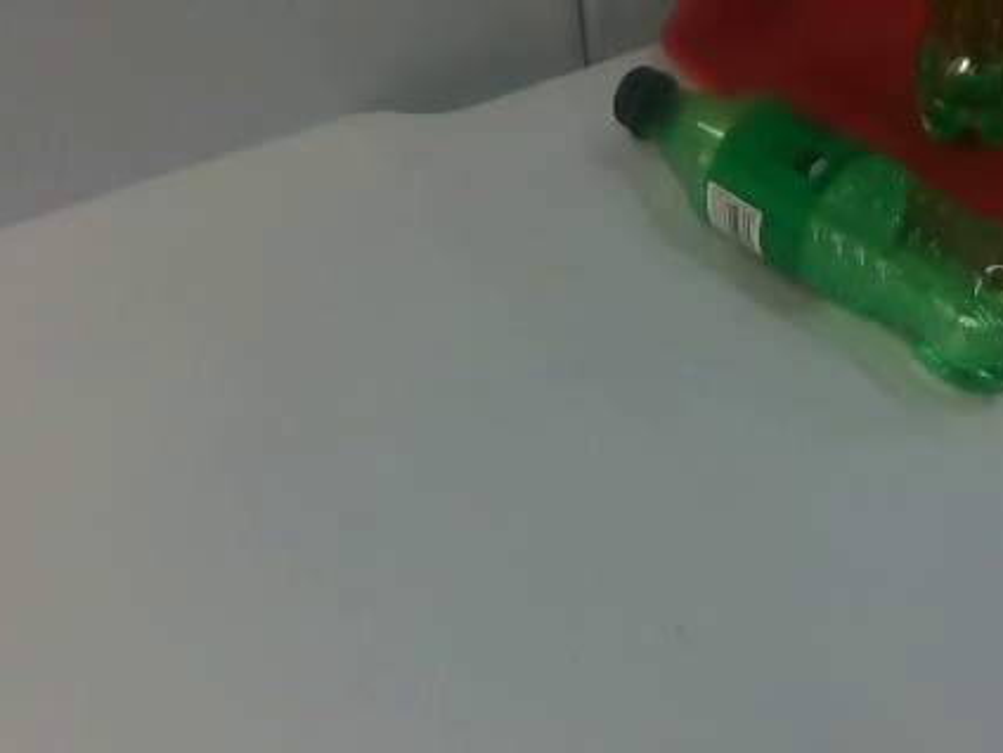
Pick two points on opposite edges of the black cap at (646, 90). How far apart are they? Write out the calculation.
Physical size ≈ 2.9 cm
Opposite edges: (623, 124), (660, 72)
Apparent size = √((660 - 623)² + (124 - 72)²) = 64 px
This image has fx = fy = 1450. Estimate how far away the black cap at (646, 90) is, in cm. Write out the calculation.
Distance = focal length × physical size / apparent size = 1450 × 2.9 / 64 = 65.7 cm
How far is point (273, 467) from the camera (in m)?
0.577
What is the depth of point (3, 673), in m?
0.517
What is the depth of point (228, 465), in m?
0.580
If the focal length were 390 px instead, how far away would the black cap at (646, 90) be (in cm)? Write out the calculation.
Distance = focal length × physical size / apparent size = 390 × 2.9 / 64 = 17.7 cm
